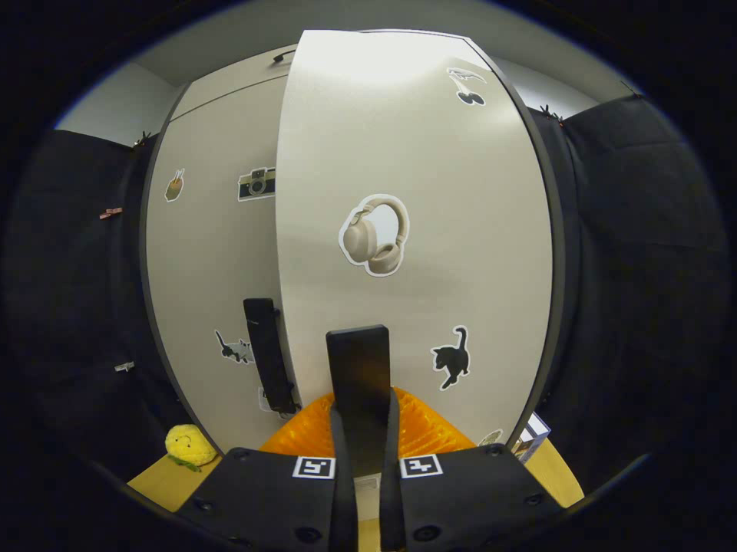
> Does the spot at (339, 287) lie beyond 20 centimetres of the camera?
No.
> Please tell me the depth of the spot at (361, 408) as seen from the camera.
The camera is 12.0 centimetres from the spot at (361, 408).
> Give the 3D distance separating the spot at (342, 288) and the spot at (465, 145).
13.6 centimetres
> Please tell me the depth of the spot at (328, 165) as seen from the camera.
Somewhere near 12.4 centimetres.
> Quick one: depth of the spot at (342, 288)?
Around 13.2 centimetres.
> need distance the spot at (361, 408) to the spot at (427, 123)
Roughly 20.6 centimetres in a straight line.
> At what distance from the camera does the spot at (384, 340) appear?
I'd say 12.0 centimetres.
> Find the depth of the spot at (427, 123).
It's roughly 13.2 centimetres from the lens.
